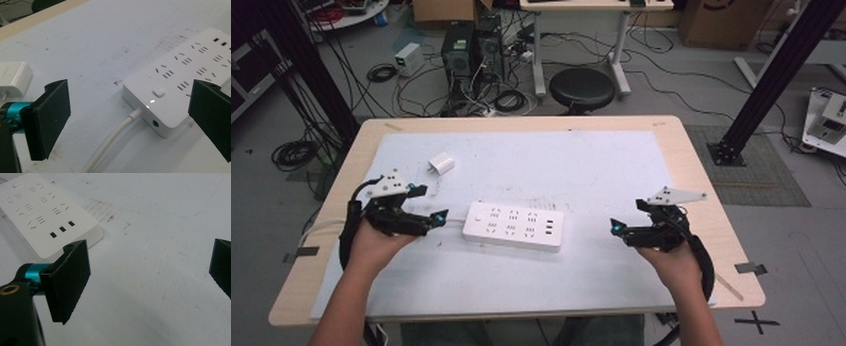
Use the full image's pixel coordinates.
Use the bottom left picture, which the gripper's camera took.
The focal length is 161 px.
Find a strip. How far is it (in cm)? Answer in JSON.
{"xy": [44, 215], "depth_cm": 23.2}
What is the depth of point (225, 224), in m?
0.244
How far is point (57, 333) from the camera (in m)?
0.168
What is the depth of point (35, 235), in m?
0.210
